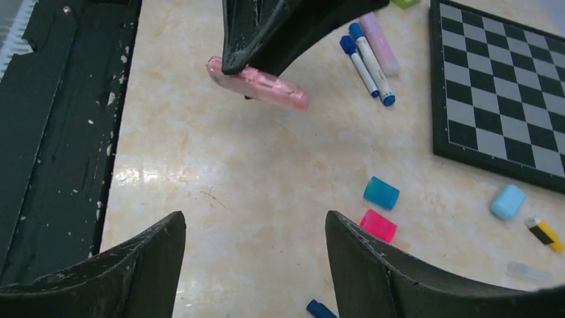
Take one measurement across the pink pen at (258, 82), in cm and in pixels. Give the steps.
Actual size ≈ 1.7 cm
Edge pixels: (253, 98), (262, 72)
Size in pixels = √((262 − 253)² + (98 − 72)²) = 28 px
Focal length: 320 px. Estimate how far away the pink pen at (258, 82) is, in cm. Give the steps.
Depth = focal length × actual size / size in pixels = 320 × 1.7 / 28 = 19.4 cm
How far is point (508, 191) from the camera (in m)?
0.347
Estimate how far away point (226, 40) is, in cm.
21.1
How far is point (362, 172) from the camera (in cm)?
34.8
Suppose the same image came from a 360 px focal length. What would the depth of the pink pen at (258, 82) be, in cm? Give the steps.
Depth = focal length × actual size / size in pixels = 360 × 1.7 / 28 = 21.9 cm
